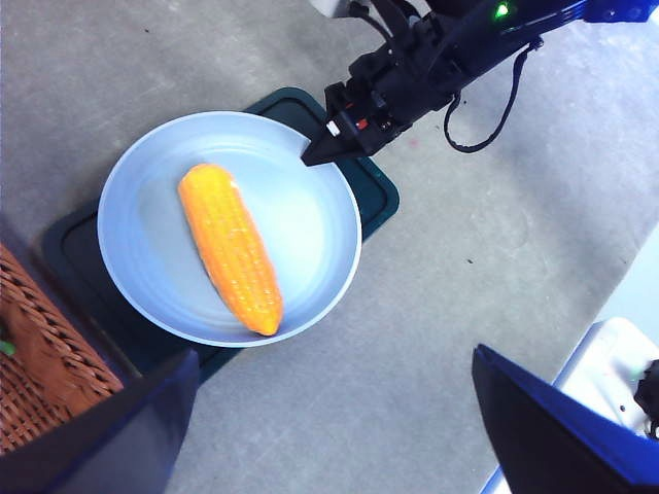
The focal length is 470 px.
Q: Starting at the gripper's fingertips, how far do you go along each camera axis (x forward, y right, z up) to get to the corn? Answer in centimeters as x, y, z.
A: 23.3, -8.4, 3.6
